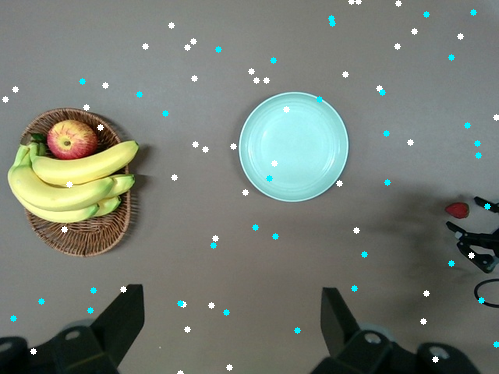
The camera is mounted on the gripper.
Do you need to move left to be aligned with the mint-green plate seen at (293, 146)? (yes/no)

No.

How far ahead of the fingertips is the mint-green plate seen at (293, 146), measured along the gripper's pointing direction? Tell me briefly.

418 millimeters along the approach axis.

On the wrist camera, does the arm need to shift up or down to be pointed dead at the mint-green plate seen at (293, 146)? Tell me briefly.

Up, toward the mint-green plate seen at (293, 146).

